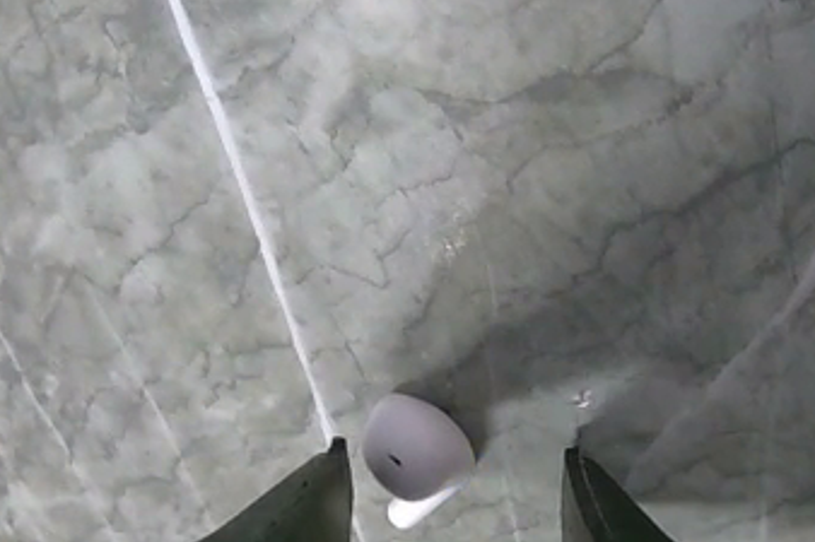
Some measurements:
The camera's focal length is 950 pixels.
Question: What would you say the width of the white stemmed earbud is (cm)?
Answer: It measures about 1.8 centimetres.

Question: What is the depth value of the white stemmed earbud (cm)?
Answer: Maybe 15.1 centimetres.

